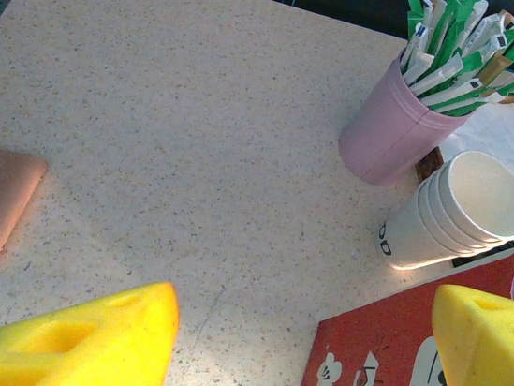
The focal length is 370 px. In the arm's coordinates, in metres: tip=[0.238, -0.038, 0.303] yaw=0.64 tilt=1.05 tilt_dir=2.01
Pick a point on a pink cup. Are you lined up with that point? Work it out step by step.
Pink cup: at (394, 130)
Where the gripper would land if lowered vertically: (200, 362)
Error right in the picture ≈ 0.168 m
Error up in the picture ≈ 0.228 m
Picture right, in the arm's axes = (cos(yaw), sin(yaw)) = (cos(0.64), sin(0.64)) = (0.802, 0.597)
Picture up, in the arm's axes = (-sin(yaw), cos(yaw)) = (-0.597, 0.802)
Move = error right × picture right + error up × picture up = 0.168 × (0.802, 0.597) + 0.228 × (-0.597, 0.802) = (-0.001, 0.283) m
Target = tip + move = (0.238, -0.038) + (-0.001, 0.283) = (0.237, 0.245) m
Distance to move = √((-0.001)² + 0.283²) = 0.283 m
Lined up (within 0.02 m)? 0.283 ≥ 0.02, so no
